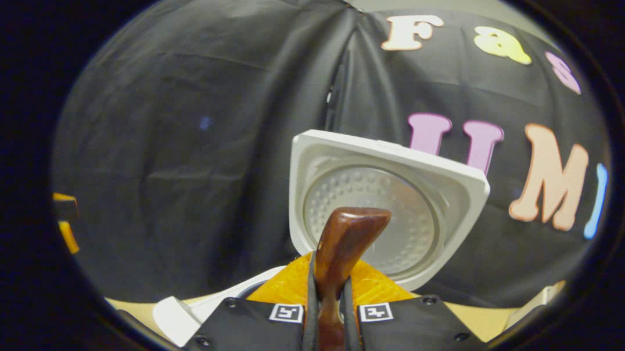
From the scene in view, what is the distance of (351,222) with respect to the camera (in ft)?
0.245

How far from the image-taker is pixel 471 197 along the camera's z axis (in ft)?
0.377

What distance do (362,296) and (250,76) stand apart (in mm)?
546

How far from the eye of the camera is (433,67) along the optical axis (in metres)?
0.456

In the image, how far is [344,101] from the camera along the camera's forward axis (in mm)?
599

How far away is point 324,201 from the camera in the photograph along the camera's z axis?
0.655ft

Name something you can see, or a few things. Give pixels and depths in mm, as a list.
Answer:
- wooden spoon (341, 248): 79 mm

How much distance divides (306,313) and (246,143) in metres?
0.478

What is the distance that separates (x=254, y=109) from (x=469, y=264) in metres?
0.855

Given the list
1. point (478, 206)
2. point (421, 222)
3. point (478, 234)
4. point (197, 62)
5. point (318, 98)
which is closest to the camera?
point (478, 206)

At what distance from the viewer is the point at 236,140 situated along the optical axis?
17.84 inches

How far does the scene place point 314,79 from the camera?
1.860 ft

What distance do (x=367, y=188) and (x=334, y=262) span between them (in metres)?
0.102

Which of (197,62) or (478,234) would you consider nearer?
(197,62)

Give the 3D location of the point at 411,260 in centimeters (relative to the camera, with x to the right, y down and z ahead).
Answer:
(10.2, 10.3, 15.9)

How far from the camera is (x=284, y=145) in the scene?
561 millimetres

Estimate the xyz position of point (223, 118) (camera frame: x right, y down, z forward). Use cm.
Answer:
(-22.3, -15.9, 41.0)

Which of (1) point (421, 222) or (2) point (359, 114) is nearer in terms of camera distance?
(1) point (421, 222)
